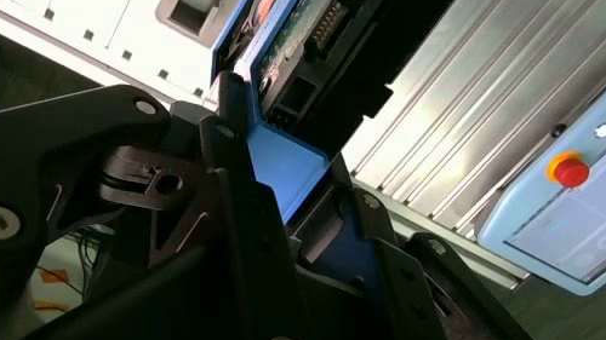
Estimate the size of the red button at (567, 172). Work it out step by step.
Physical size ≈ 3.5 cm
Opposite edges: (557, 156), (577, 186)
Size in pixels = √((577 - 557)² + (186 - 156)²) = 36 px
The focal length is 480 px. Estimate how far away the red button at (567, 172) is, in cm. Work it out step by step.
Depth = focal length × physical size / size in pixels = 480 × 3.5 / 36 = 46.7 cm
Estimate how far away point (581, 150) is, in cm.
48.4
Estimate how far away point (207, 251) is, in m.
0.087
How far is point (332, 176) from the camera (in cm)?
14.5
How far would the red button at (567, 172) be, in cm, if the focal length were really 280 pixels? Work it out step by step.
Depth = focal length × physical size / size in pixels = 280 × 3.5 / 36 = 27.2 cm
